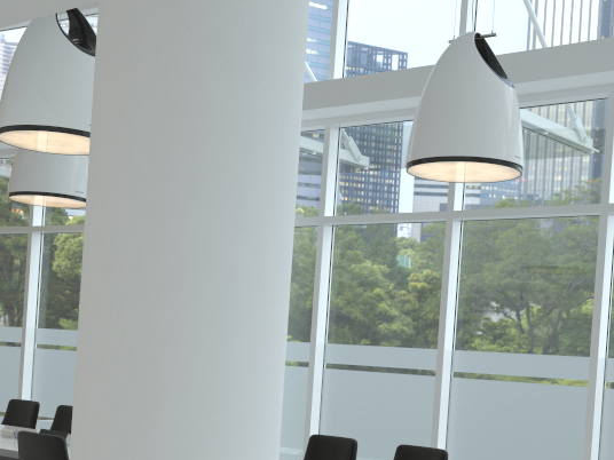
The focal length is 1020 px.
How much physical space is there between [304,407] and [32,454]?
195 inches

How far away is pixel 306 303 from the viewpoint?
11.5 meters

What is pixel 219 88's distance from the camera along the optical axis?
296 centimetres

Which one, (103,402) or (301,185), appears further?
(301,185)

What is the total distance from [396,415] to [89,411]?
8.02 m

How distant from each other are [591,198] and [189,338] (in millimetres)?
7547

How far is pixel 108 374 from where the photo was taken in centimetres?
289

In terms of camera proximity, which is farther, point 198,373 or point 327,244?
point 327,244

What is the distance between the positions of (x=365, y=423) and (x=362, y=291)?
1.45 m

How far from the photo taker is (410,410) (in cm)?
1057

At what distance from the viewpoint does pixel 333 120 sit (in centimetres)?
1148

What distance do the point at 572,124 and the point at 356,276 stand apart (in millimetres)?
2745

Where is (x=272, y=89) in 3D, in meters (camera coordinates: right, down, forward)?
(-0.10, -0.40, 3.05)

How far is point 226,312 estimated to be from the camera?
2.90m

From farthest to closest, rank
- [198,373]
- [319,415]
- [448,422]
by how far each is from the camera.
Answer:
1. [319,415]
2. [448,422]
3. [198,373]

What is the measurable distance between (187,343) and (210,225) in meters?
0.34

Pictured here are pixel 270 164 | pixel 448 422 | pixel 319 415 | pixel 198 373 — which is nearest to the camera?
pixel 198 373

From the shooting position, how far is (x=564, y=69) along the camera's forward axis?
31.3 ft

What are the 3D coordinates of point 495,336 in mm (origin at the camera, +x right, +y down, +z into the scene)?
(1869, 1064, 10133)

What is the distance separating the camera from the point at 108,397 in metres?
2.88

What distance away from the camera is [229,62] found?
298cm

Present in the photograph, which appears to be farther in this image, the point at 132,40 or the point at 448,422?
the point at 448,422

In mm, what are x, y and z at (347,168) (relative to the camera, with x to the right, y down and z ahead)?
(445, -664, 11488)
